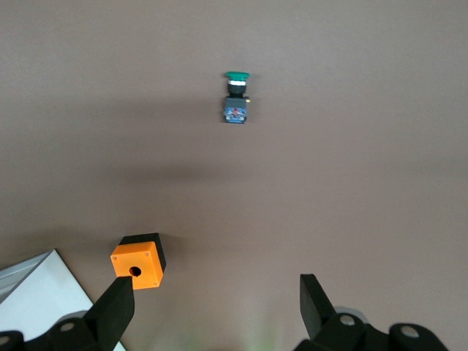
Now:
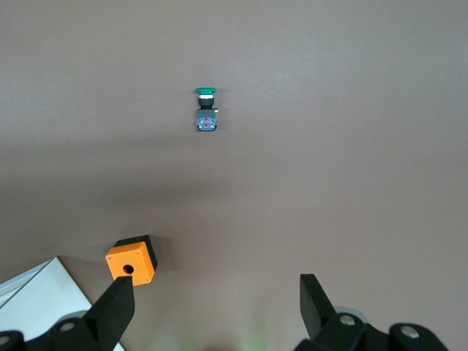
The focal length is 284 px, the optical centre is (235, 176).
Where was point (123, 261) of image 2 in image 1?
[130, 262]
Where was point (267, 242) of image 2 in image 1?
[288, 249]
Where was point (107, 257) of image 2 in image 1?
[113, 256]
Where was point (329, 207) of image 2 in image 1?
[361, 216]
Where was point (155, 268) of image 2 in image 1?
[163, 269]
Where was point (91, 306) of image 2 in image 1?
[91, 305]
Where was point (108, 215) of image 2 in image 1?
[115, 208]
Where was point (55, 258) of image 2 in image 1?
[53, 251]
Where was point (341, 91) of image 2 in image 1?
[392, 87]
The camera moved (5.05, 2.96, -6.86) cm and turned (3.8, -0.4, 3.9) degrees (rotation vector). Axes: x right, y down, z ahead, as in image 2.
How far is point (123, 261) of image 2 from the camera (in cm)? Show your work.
Match in image 1: (130, 262)
Lens distortion: small
Without the rotation = (130, 262) rotated by (-3.8, 0.4, -3.9) degrees = (137, 290)
Parallax in y = 290 − 261 = 29 px
Pixels from centre = 290 − 176 = 114 px
Depth = (focal length × move down − pixels from centre × move ahead) / parallax = (284 × 2.96 − 114 × (-6.86)) / 29 = (840.64 − (-782.04)) / 29 = 1622.68 / 29 = 56.0 cm
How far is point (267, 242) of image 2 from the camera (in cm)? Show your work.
Match in image 1: (288, 249)
Lens distortion: small
Without the rotation = (288, 249) rotated by (-3.8, 0.4, -3.9) degrees = (297, 266)
Parallax in x = 297 − 267 = 30 px
Pixels from centre = 297 − 235 = 62 px
Depth = (focal length × move right − pixels from centre × move ahead) / parallax = (284 × 5.05 − 62 × (-6.86)) / 30 = (1434.2 − (-425.32)) / 30 = 1859.52 / 30 = 62.0 cm
